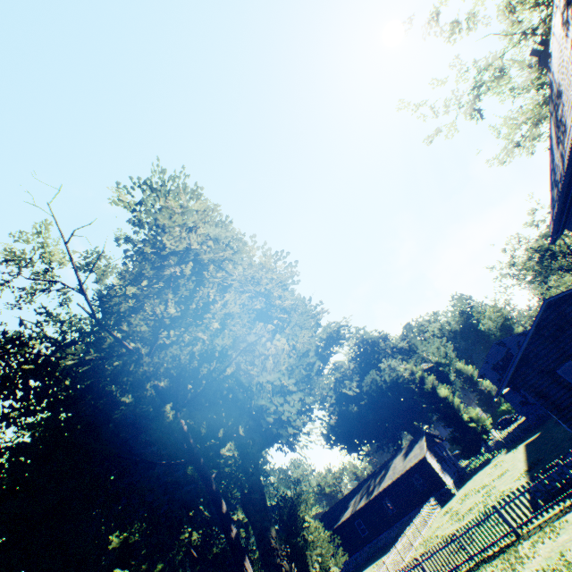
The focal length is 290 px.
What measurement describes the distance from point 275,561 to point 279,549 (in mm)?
758

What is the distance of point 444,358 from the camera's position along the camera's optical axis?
52.8m

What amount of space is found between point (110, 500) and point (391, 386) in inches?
1807

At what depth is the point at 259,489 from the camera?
25250 mm

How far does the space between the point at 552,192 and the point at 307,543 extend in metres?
23.4

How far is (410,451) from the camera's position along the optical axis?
1449 inches

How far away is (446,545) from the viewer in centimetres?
1438

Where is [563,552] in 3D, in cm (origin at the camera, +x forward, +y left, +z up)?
(962, -934, -898)

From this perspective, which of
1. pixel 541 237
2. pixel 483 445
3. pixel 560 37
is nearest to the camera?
pixel 560 37

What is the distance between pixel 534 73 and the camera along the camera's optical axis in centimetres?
1945

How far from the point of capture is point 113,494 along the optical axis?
13375 mm

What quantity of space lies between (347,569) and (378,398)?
2346 cm

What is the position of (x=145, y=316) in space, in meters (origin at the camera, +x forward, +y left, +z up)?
(11.02, 5.42, -1.19)

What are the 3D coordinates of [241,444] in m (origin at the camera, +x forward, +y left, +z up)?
(19.89, 3.08, -11.03)

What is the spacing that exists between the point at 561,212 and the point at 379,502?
40351 mm

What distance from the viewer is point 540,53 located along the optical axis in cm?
1162

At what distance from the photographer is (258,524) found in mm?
23406

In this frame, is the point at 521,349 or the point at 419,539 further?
the point at 419,539

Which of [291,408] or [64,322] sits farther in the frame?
[291,408]

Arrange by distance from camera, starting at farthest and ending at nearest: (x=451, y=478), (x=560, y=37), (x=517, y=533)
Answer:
(x=451, y=478), (x=517, y=533), (x=560, y=37)

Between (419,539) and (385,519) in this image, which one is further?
(385,519)

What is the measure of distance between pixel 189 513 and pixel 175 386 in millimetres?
20317

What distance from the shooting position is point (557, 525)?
450 inches
